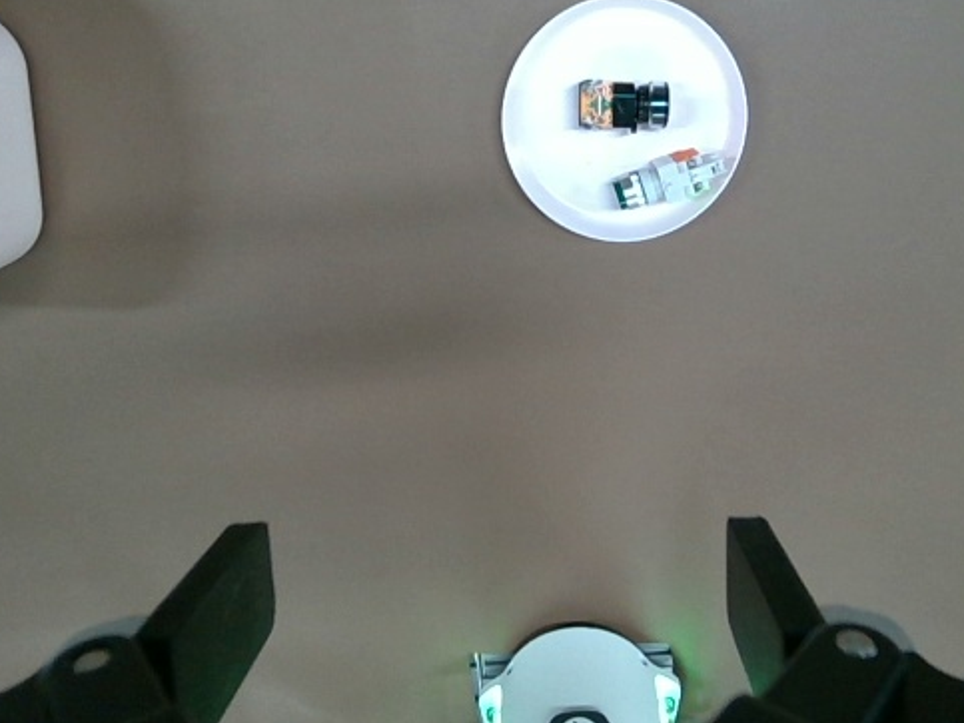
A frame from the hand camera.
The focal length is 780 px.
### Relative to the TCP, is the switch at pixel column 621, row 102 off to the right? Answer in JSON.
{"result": true}

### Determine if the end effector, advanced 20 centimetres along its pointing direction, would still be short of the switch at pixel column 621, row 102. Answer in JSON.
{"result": true}

